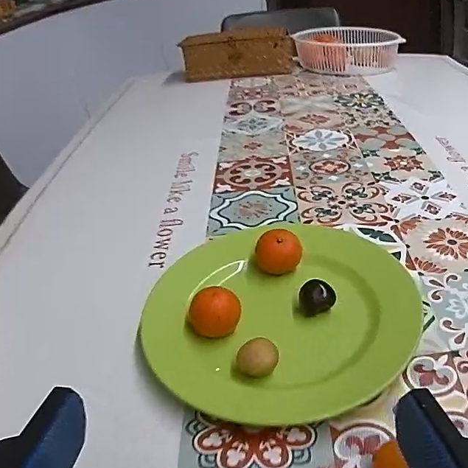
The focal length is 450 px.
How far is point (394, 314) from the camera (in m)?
0.330
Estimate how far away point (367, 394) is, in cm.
27.2
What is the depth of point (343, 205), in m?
0.492
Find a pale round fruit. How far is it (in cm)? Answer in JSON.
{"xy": [259, 354], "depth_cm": 30.4}
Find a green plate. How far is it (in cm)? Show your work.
Position in the image: (337, 357)
Endpoints: (141, 341), (420, 309)
Apparent size = √((420 − 141)² + (341 − 309)²) = 281 px
Physical size ≈ 21.4 cm
Depth = focal length × physical size ÷ apparent size = 450 × 21.4 ÷ 281 = 34.3 cm
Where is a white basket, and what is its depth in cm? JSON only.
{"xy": [365, 51], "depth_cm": 87.4}
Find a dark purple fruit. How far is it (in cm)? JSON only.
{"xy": [317, 298], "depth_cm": 34.5}
